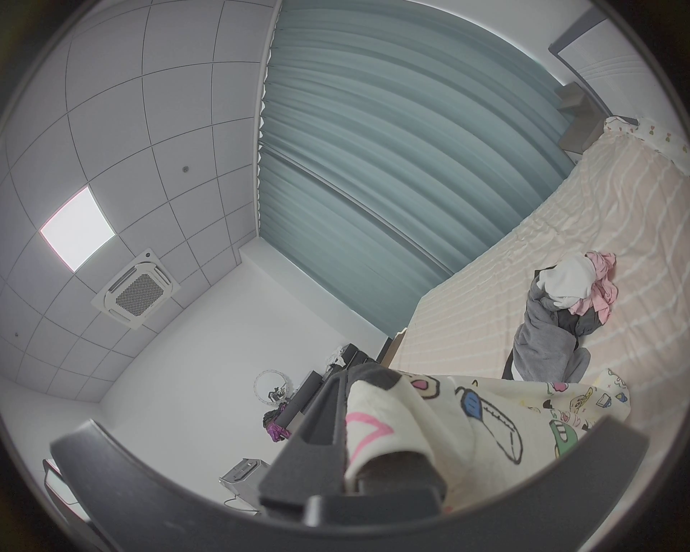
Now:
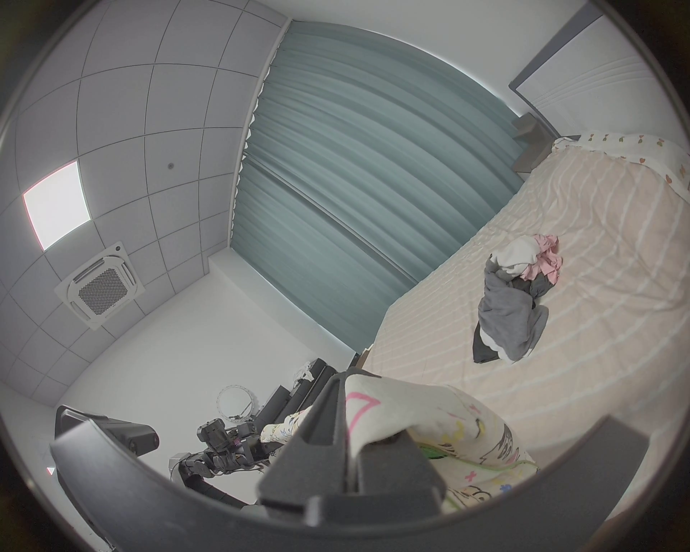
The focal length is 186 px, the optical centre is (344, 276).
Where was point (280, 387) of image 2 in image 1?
[313, 372]
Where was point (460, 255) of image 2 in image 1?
[500, 250]
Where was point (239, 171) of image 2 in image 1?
[258, 161]
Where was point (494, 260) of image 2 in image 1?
[541, 285]
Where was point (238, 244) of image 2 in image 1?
[267, 233]
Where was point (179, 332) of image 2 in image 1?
[217, 322]
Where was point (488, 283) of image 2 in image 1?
[530, 311]
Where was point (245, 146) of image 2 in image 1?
[259, 135]
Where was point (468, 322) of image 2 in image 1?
[502, 343]
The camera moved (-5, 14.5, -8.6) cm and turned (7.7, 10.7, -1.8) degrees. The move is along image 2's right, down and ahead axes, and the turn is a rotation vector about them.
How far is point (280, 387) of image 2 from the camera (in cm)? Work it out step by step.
Same point in image 1: (313, 372)
Lens distortion: too large to triangulate
Depth by eye ≈ 210.2 cm
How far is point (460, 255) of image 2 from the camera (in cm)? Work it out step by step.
Same point in image 1: (500, 250)
Lens distortion: too large to triangulate
Depth by eye ≈ 115.2 cm
